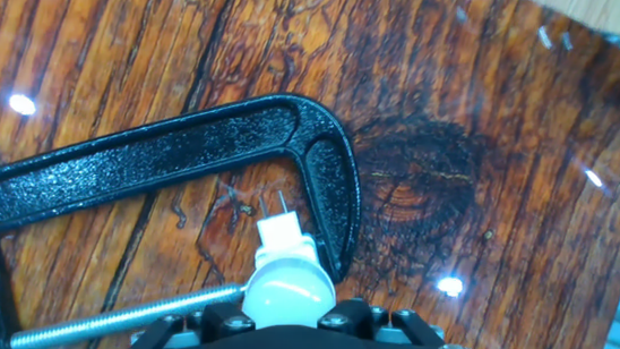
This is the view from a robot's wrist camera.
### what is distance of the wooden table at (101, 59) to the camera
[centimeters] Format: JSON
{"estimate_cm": 35.9}

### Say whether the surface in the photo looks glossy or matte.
The surface looks glossy, with bright light reflecting off it.

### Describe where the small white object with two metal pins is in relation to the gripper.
It is at the tip of the gripper, between its two sides.

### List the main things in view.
A black C-clamp with a threaded metal screw, a small white bulb with two pins, a glossy wooden surface and part of a dark gripper are in view.

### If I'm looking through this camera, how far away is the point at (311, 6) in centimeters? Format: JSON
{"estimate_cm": 36.1}

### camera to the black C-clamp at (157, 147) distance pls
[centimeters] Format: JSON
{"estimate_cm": 35.2}

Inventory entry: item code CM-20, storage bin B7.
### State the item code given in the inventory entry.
The item code is CM-20.

